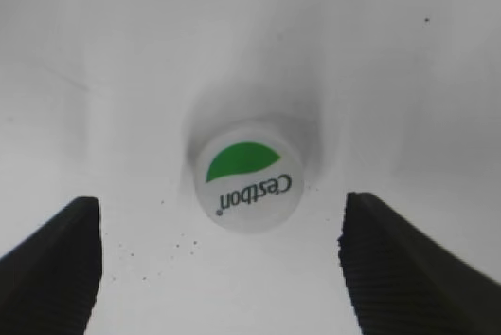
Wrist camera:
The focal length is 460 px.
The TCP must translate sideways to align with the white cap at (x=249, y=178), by 0.007 m to the right.
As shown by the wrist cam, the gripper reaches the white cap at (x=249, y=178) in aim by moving up.
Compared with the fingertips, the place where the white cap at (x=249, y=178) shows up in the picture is higher.
